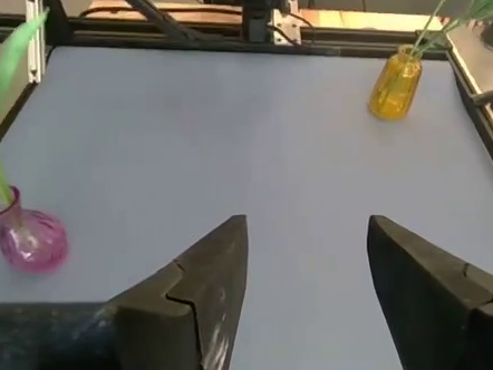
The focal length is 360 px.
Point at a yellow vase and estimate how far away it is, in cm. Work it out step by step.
Position in the image: (397, 81)
Opposite edges: (383, 120), (411, 46)
Apparent size = sqrt((411 - 383)**2 + (120 - 46)**2) = 79 px
Physical size ~ 11.9 cm
Depth = focal length * physical size / apparent size = 360 * 11.9 / 79 = 54.2 cm
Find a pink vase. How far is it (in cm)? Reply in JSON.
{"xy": [30, 231], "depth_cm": 35.5}
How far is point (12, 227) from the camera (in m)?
0.343
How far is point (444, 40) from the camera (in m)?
0.733
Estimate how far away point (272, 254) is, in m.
0.431
